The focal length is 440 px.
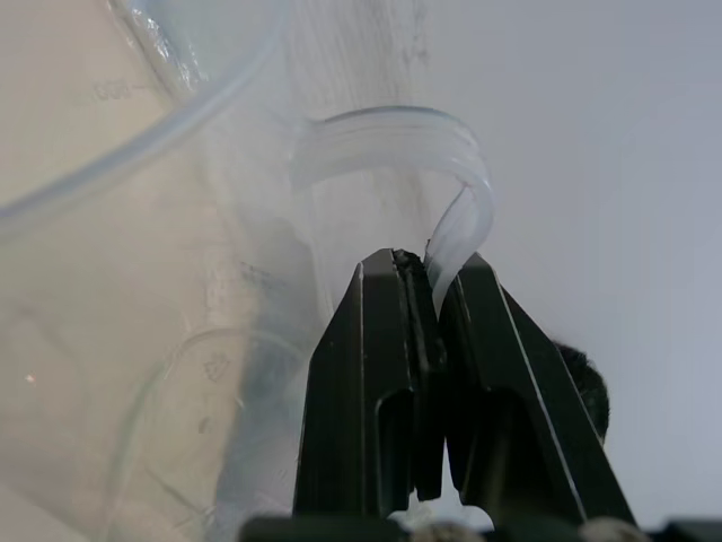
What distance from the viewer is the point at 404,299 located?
0.223 feet

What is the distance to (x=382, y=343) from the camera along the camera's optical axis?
2.42 inches

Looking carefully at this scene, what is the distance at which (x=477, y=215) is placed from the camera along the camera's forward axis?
71 mm

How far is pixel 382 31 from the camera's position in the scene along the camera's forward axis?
0.517 m

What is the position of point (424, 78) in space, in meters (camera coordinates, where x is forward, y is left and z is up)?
(0.536, -0.079, 0.228)

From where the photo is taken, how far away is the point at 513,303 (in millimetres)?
67

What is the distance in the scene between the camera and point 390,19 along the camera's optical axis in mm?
514

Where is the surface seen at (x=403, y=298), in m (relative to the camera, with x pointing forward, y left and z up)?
(0.068, -0.007, -0.005)

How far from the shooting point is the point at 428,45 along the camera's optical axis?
0.522 meters

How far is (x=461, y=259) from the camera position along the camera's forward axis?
0.071m

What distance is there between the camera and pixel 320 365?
62mm

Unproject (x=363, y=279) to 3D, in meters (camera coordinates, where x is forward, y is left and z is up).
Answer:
(0.069, -0.001, -0.002)
